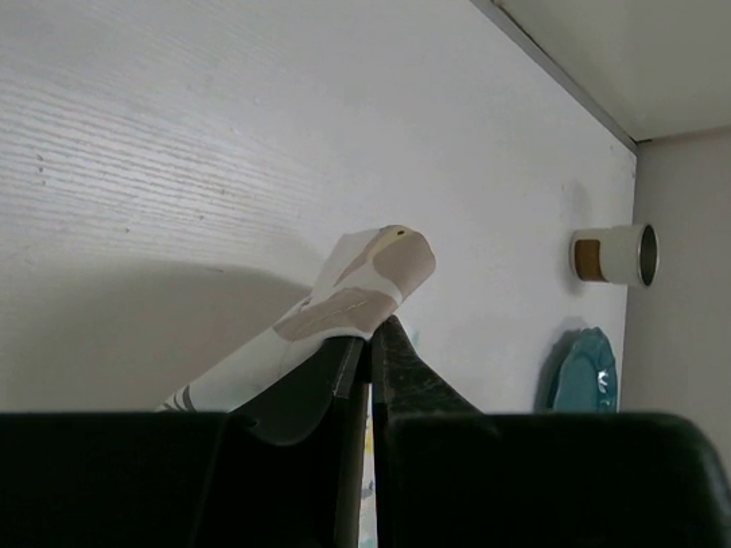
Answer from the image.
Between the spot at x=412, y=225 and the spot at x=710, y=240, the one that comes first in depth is the spot at x=412, y=225.
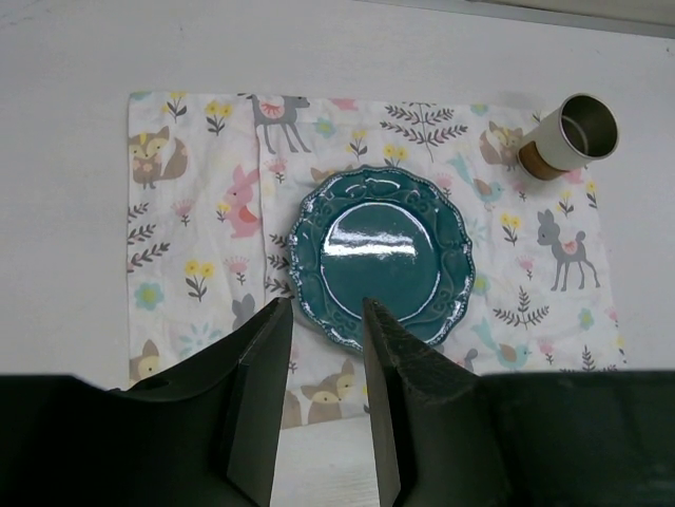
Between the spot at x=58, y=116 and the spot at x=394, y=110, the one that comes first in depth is the spot at x=58, y=116.
